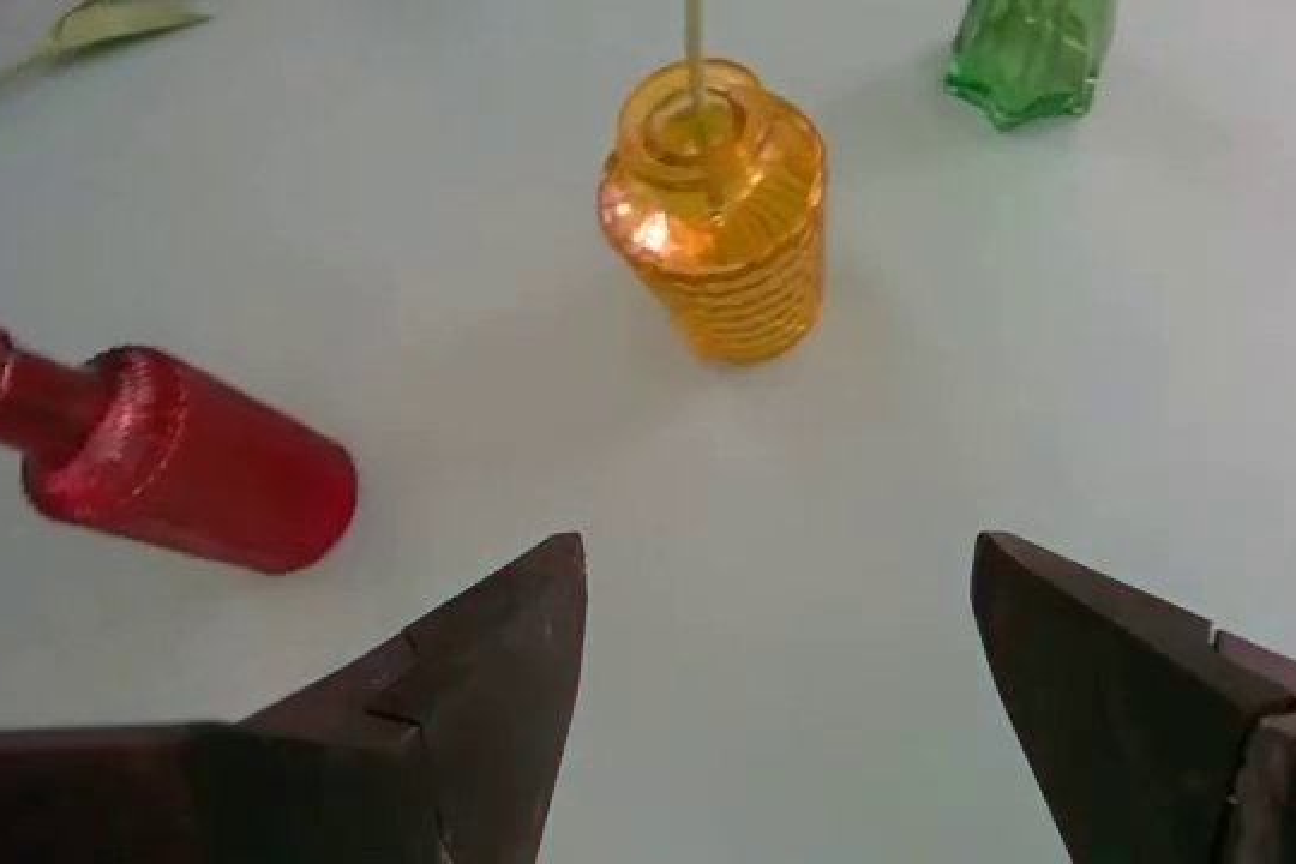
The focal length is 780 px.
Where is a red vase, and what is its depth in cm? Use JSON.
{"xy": [171, 466], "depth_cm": 22.9}
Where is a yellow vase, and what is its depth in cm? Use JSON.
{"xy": [711, 195], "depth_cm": 22.4}
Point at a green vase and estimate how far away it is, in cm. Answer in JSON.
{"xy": [1030, 44], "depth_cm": 28.3}
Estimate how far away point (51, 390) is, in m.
0.21
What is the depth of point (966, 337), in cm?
28.6
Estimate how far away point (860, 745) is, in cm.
24.4
